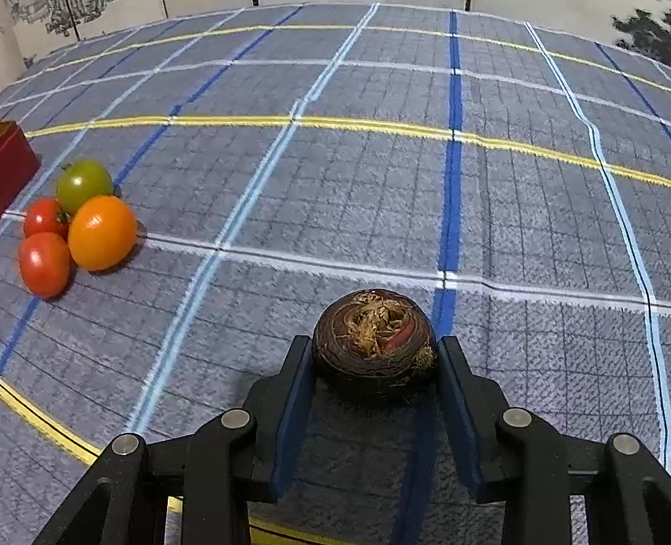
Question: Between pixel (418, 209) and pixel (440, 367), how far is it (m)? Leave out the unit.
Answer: 0.094

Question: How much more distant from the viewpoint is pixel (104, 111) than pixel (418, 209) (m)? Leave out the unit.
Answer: 0.113

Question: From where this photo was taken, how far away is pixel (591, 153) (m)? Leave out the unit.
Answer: 0.199

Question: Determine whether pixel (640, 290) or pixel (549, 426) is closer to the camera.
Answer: pixel (549, 426)

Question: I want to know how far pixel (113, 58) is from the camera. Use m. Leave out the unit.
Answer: 0.401

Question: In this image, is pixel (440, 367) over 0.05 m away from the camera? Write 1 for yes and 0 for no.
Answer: 1

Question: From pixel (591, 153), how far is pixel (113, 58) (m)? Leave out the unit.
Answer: 0.571

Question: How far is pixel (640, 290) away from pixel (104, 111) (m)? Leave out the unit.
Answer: 0.434

